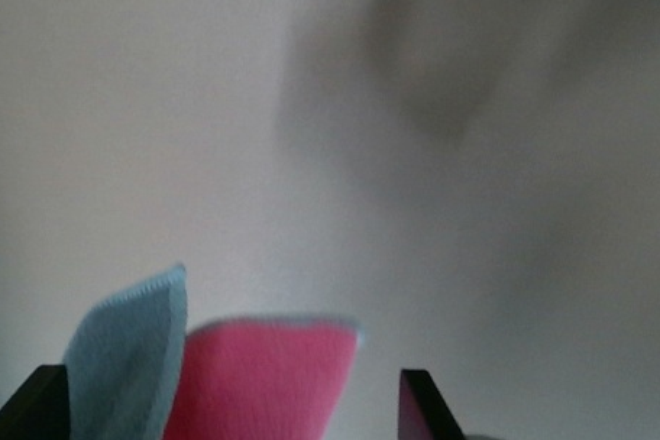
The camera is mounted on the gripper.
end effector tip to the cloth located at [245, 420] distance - 2 centimeters
